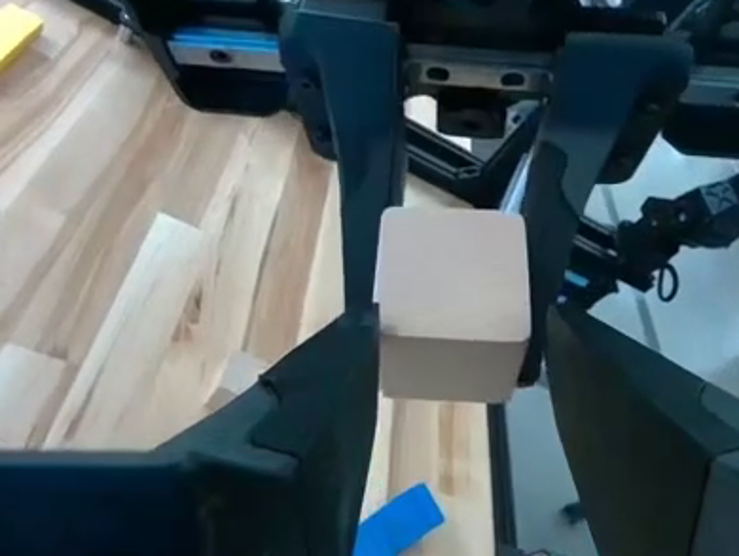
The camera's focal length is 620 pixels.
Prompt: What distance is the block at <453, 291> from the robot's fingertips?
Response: 0.012 metres

